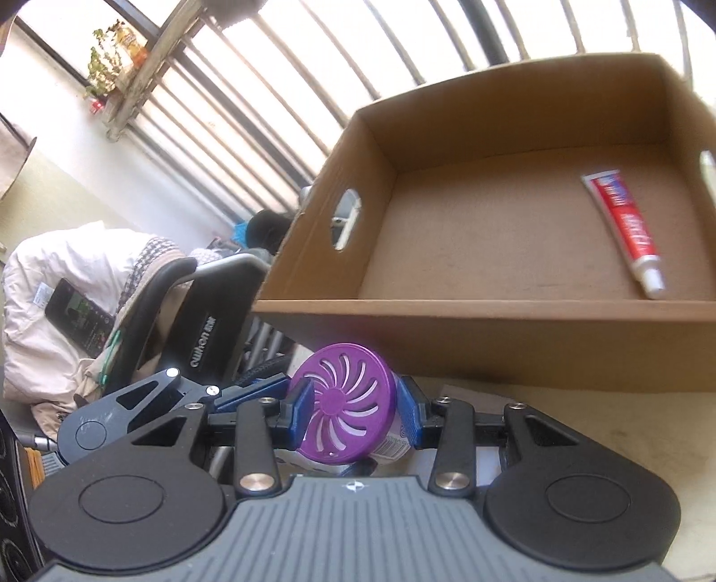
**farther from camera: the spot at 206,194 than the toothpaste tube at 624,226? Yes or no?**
yes

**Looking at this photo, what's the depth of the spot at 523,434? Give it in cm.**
7.0

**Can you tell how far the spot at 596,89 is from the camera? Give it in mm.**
209

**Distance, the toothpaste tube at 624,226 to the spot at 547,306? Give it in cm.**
16.4

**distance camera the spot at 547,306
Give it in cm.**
13.0

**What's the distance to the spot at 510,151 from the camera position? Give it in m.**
0.328

